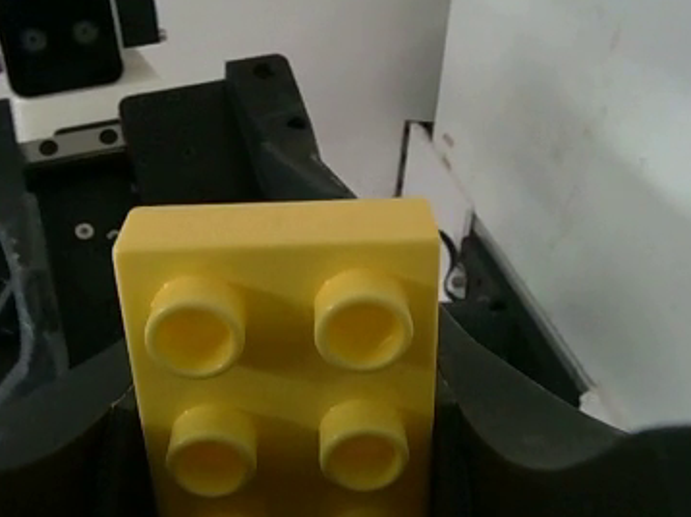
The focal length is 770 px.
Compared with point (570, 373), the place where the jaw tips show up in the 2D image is higher.
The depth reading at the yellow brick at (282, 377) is 3.1 inches.
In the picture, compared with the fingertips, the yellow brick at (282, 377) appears lower.
